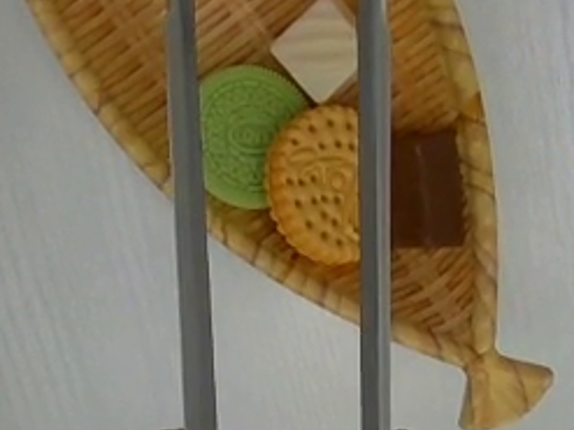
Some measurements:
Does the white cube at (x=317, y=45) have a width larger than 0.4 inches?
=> Yes
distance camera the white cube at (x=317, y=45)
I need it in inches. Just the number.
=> 10.8
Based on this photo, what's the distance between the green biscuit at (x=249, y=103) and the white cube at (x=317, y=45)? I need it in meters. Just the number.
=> 0.027
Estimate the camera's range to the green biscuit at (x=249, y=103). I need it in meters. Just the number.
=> 0.279
